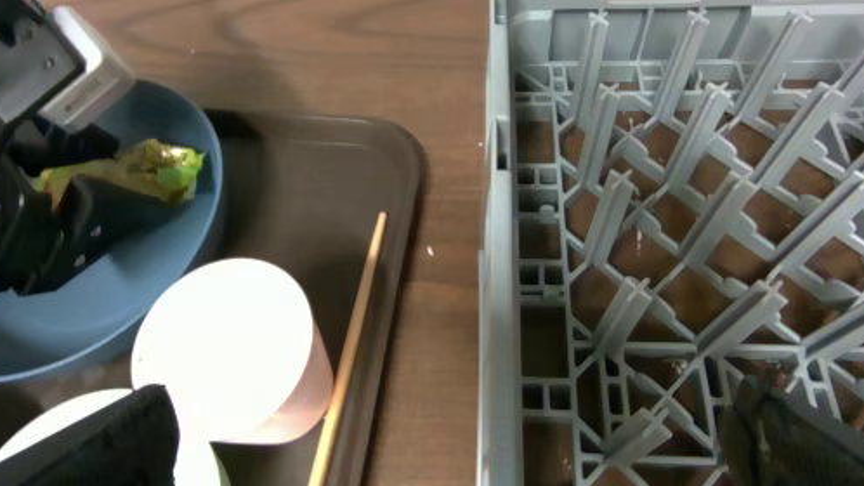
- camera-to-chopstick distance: 11.5 in
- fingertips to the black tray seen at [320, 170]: 11.9 in
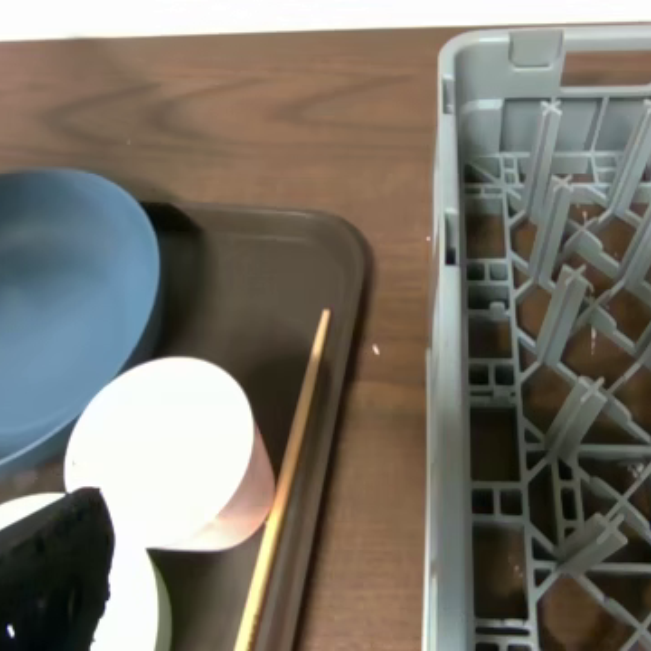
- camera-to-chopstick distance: 10.9 in
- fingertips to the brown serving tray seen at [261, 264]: 12.0 in
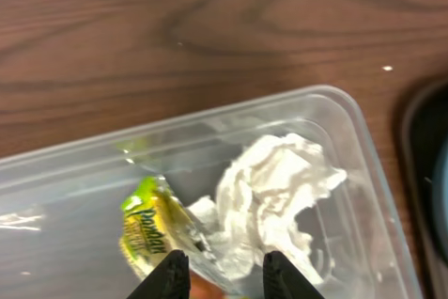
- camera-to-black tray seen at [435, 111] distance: 9.8 in
